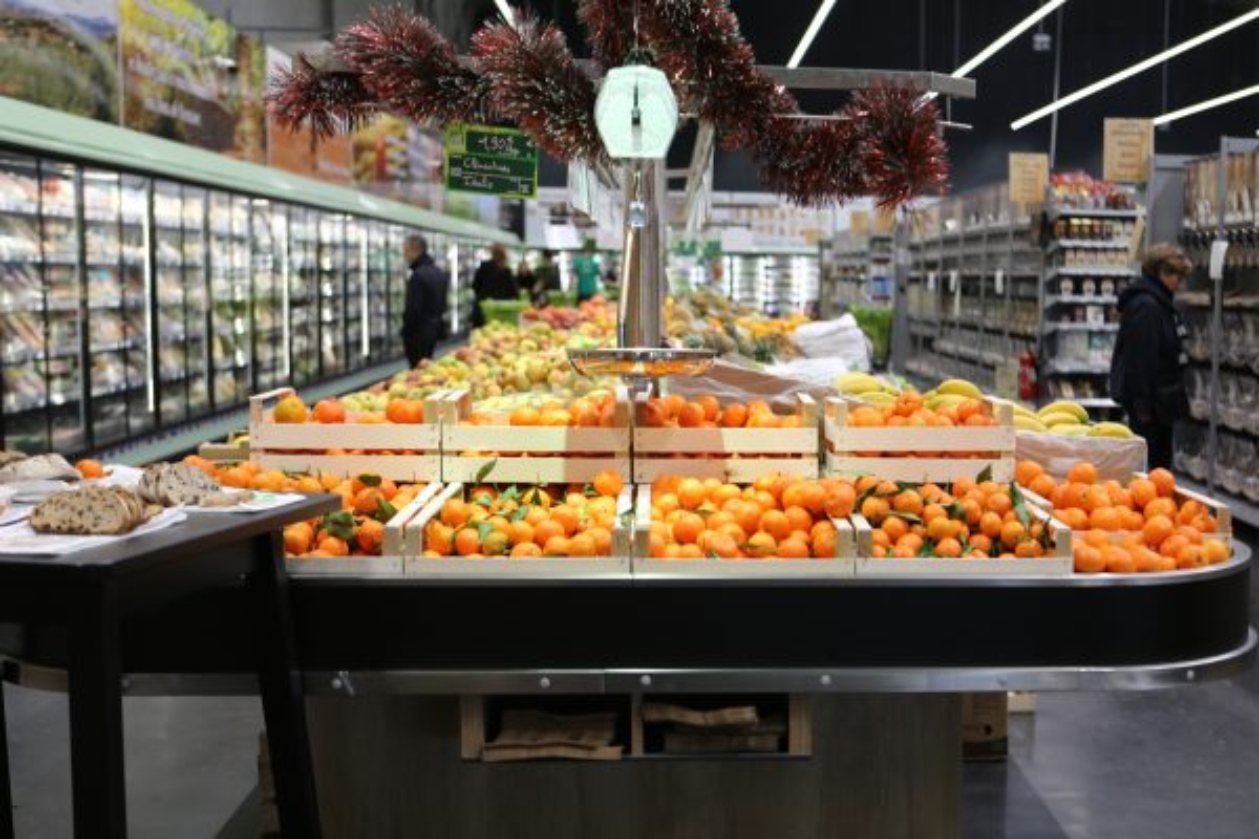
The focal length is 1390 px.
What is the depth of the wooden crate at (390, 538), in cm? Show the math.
Opposite edges: (295, 569), (460, 486)
Real size ≈ 38.9 cm
Size in pixels = √((460 - 295)² + (569 - 486)²) = 185 px
Distance from the camera = focal length × real size / size in pixels = 1390 × 38.9 / 185 = 292.3 cm
